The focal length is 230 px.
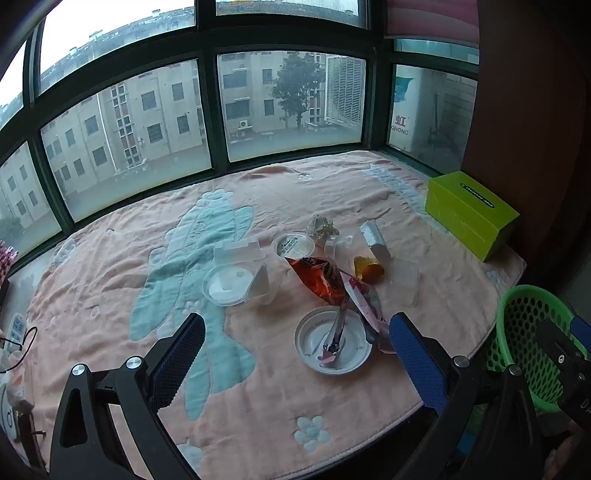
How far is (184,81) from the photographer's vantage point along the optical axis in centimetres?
45.8

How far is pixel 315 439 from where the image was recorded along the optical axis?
18.0cm

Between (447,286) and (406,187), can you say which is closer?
(447,286)

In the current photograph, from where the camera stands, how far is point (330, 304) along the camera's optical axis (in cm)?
29.3

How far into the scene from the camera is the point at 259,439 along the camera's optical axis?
180 mm

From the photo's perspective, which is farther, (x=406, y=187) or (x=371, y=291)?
(x=406, y=187)

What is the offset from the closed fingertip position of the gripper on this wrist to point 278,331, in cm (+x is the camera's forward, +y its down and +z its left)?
(15.5, 7.0, 2.1)

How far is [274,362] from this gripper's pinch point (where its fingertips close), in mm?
160

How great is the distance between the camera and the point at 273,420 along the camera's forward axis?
0.198 meters

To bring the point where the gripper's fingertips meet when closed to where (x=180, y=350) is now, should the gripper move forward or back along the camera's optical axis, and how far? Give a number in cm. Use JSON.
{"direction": "back", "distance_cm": 5.1}

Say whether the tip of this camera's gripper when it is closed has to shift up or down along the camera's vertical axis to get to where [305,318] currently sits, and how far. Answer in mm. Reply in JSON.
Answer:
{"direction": "down", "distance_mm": 51}

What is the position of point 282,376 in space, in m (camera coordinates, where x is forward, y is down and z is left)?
(0.239, 0.147, 0.014)

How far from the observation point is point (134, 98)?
0.416 meters

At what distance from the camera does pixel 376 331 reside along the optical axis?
0.220 m

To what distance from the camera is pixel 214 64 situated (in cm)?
44.7

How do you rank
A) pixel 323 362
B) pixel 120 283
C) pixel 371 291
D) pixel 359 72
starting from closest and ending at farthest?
pixel 323 362, pixel 371 291, pixel 120 283, pixel 359 72

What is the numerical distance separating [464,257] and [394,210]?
0.648ft

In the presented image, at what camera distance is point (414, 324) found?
277mm

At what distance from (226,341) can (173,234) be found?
298 mm

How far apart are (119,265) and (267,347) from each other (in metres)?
0.368

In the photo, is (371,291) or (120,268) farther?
(120,268)

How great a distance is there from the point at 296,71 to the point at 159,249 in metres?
0.672

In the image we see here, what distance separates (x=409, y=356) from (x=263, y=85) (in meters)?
0.760

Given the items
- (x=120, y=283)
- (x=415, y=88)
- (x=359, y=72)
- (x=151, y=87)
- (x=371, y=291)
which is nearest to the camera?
(x=371, y=291)

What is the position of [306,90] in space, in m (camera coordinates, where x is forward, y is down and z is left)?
(0.634, -0.550, -0.039)

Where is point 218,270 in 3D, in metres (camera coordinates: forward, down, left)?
(0.367, 0.033, 0.128)

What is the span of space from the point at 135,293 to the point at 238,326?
213 mm
